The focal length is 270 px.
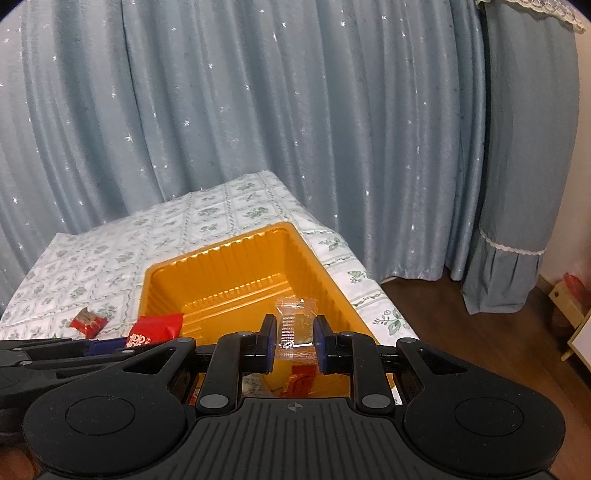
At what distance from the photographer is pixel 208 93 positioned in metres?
0.663

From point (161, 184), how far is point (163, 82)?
31.2 cm

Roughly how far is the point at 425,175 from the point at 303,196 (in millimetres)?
537

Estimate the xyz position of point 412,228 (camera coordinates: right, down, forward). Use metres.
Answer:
(0.546, -0.128, 1.206)

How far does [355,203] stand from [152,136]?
2.334 feet

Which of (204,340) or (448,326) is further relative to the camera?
(448,326)

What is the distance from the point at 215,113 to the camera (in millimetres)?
695

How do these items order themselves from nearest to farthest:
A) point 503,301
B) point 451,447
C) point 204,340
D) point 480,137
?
point 451,447
point 204,340
point 480,137
point 503,301

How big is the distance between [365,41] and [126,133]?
0.780 m

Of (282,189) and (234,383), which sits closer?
(234,383)

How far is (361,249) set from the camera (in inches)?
42.30

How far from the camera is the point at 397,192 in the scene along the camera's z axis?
1101 mm

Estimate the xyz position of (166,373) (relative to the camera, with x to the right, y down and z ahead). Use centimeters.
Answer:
(-3.5, 3.2, 6.5)

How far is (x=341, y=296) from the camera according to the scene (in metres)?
0.249

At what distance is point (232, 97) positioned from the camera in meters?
0.670

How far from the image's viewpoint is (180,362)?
2.89 inches

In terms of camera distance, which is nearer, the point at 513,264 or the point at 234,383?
the point at 234,383

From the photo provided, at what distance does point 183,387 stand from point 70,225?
981 millimetres

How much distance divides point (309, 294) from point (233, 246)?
0.129 metres

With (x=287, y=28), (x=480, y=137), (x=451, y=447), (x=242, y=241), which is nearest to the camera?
(x=451, y=447)

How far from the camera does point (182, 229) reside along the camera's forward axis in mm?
562

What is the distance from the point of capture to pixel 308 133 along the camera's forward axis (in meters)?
0.845

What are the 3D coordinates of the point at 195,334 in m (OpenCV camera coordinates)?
(-0.126, 0.099, 0.325)
